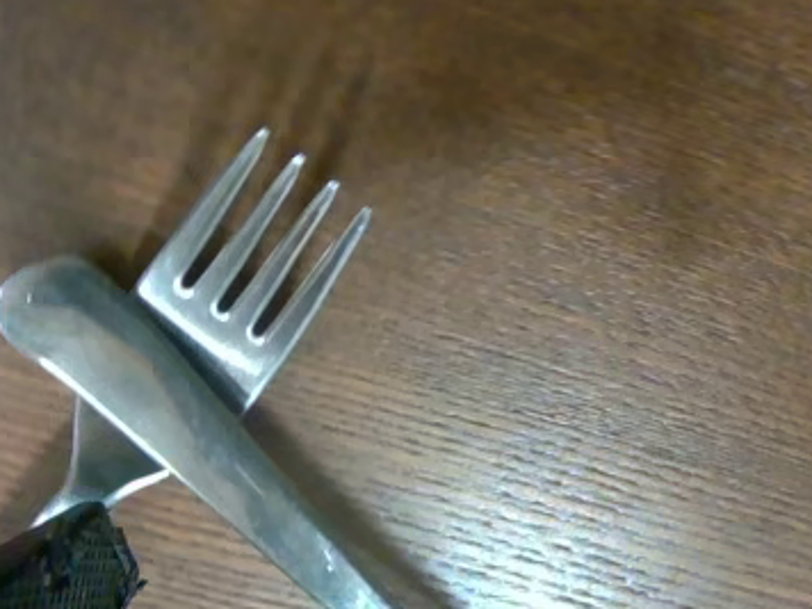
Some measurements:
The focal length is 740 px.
Scanning this image right to left, as in Arabic, would you reach the fork @ (226, 336) before or after the centre?
(a) before
(b) after
(b)
After mirroring the image top-to-bottom, on which side of the gripper, right or left, would the fork @ (226, 336) sit?
(a) right
(b) left
(b)
Suppose a robot must pull the metal knife handle @ (220, 461), not push it, so it lines up with the image centre. Which side of the metal knife handle @ (220, 461) should the gripper hold, left or right?
(a) right
(b) left
(a)
